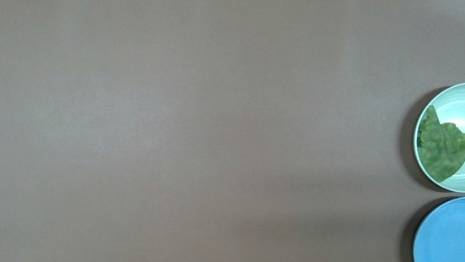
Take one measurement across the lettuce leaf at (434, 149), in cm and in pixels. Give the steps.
Real span ≈ 9.7 cm
Edge pixels: (423, 165), (454, 124)
Apparent span = √((454 − 423)² + (165 − 124)²) = 51 px
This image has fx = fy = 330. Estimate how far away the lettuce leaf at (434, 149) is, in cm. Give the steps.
Depth = focal length × real span / apparent span = 330 × 9.7 / 51 = 62.8 cm
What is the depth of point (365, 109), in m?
0.609
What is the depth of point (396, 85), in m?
0.605
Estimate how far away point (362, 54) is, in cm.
60.0
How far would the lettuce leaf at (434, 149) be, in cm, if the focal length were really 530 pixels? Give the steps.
Depth = focal length × real span / apparent span = 530 × 9.7 / 51 = 100.8 cm
